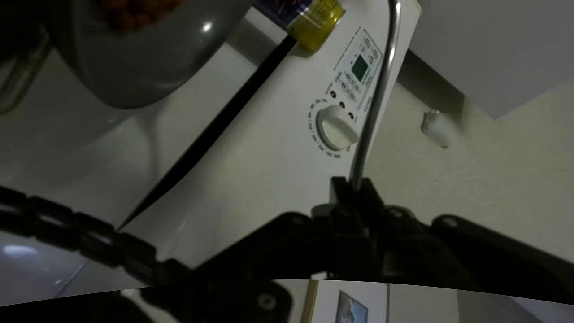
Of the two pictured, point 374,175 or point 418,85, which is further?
point 418,85

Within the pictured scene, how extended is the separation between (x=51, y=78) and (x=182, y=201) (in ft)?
0.445

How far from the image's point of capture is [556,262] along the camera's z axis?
3.89 inches

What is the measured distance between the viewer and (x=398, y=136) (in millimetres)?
750

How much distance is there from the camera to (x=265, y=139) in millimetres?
306

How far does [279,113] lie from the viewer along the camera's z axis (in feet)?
1.073

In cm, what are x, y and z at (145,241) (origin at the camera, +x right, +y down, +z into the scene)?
(-9.8, 5.4, 22.5)

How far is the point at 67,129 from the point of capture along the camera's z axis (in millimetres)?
248

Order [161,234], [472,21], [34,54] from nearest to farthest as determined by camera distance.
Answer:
[34,54] → [161,234] → [472,21]

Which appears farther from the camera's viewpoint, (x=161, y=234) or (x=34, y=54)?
(x=161, y=234)

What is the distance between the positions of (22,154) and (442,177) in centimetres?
78.2

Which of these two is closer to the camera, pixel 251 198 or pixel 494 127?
pixel 251 198

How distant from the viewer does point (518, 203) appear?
910 mm

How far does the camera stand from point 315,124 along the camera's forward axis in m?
0.355

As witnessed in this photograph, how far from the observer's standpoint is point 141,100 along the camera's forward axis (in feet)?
0.608

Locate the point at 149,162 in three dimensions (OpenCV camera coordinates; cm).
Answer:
(-12.0, 0.0, 28.1)

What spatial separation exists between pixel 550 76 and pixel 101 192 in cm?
82.6

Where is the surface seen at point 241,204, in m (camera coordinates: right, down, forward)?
(-0.040, 0.034, 0.272)

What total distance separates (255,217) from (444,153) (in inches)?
26.91

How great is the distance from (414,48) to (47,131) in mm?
732

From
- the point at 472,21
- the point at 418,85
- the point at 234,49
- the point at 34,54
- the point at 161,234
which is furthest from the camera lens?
the point at 418,85

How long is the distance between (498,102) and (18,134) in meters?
0.879

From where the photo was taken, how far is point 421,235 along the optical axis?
0.347 ft
